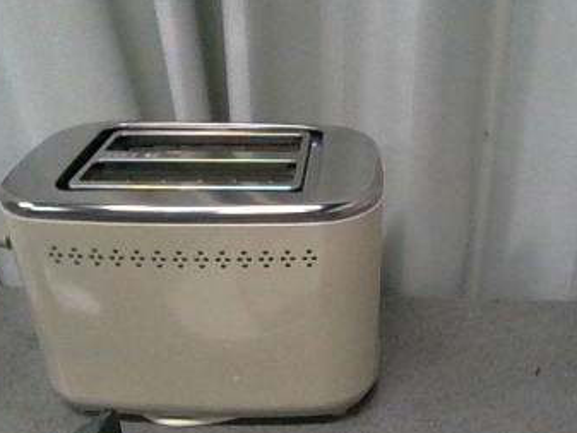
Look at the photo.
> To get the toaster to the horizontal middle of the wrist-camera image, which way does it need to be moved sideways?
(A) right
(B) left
A
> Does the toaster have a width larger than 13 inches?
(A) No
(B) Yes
A
